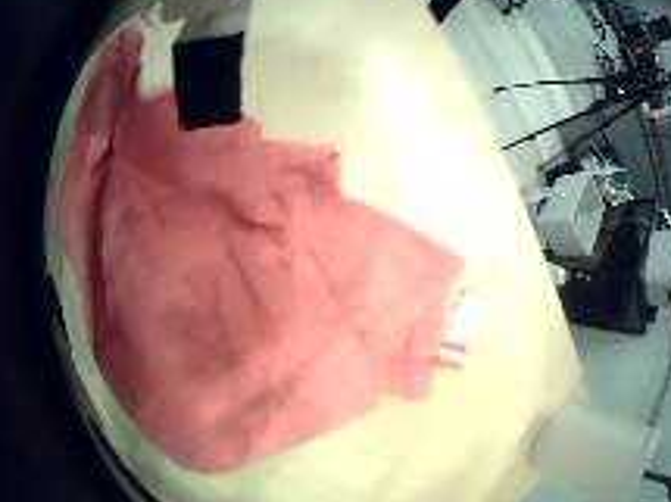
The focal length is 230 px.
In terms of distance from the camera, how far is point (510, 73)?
1.047 meters

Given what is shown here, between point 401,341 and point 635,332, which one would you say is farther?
point 635,332

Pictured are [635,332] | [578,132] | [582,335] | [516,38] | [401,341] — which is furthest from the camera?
[516,38]

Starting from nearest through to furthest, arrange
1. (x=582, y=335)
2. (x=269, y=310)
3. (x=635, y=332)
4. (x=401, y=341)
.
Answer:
(x=269, y=310) < (x=401, y=341) < (x=635, y=332) < (x=582, y=335)

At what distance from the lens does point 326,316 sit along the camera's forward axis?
0.606 ft

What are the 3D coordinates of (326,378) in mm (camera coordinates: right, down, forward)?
(-15, 97, 182)

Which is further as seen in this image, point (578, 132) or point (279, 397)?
point (578, 132)

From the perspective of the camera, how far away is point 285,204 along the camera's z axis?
184mm

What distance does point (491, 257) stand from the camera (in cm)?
23.6

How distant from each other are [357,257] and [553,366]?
0.390m

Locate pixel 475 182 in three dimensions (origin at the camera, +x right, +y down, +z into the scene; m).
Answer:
(0.157, -0.083, 0.233)

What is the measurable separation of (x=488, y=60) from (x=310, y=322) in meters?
1.802

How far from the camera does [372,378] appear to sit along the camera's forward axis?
0.185m

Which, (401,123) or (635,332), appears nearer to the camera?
(401,123)

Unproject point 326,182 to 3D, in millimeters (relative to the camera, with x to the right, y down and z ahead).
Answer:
(-10, -53, 194)

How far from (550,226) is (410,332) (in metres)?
1.104

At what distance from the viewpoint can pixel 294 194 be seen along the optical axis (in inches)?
7.37

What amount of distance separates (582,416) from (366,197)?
1.689 feet

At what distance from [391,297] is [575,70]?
3284 millimetres

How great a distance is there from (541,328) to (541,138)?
5.549 ft

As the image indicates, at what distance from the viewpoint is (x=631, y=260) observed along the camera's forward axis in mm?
530

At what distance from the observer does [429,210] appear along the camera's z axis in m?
0.226

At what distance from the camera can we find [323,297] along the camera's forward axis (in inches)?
7.31
